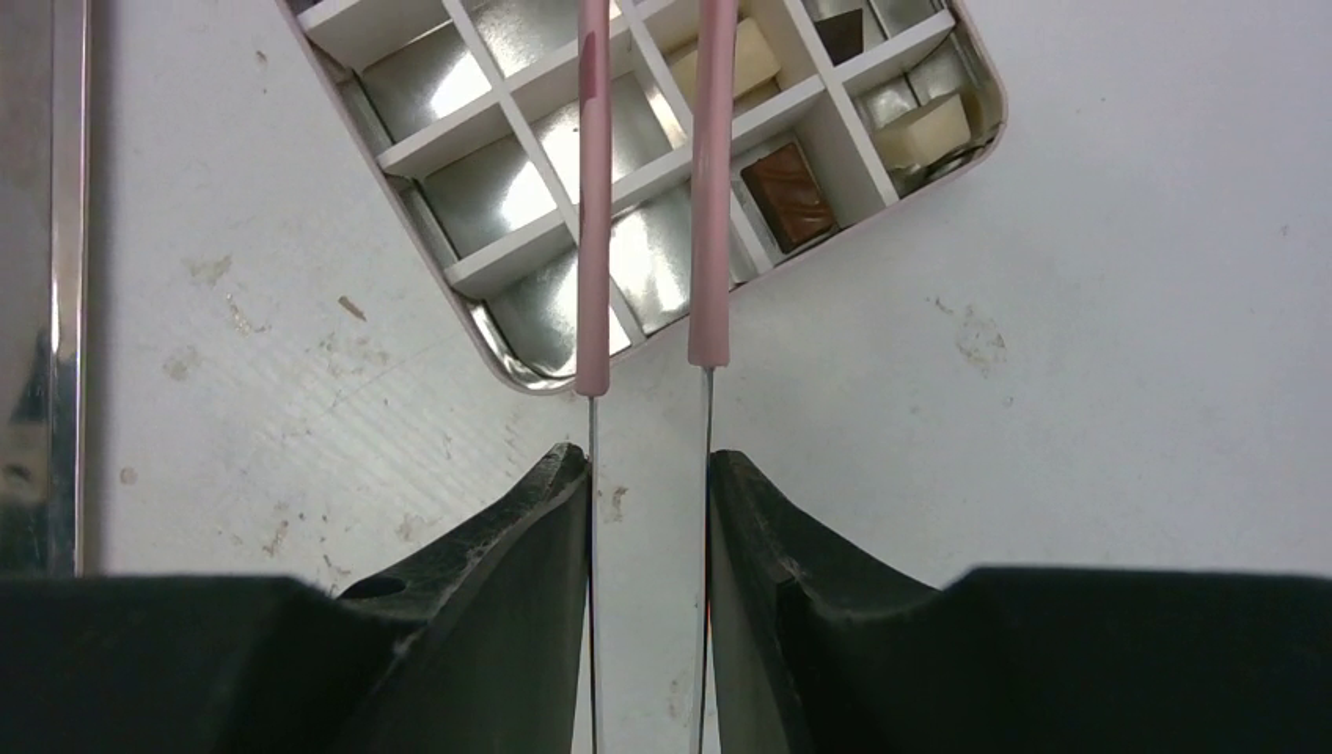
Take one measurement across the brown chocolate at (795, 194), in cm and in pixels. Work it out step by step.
Actual size ~ 2.1 cm
Endpoints: (762, 212), (815, 184)
Apparent size = sqrt((815 - 762)**2 + (212 - 184)**2) = 60 px
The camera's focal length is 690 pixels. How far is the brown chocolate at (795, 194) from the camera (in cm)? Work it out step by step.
Depth = focal length * actual size / apparent size = 690 * 2.1 / 60 = 24.1 cm
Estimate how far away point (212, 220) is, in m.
0.256
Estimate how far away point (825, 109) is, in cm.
21.8
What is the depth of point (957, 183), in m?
0.267
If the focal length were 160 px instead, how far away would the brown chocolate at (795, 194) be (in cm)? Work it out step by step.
Depth = focal length * actual size / apparent size = 160 * 2.1 / 60 = 5.6 cm
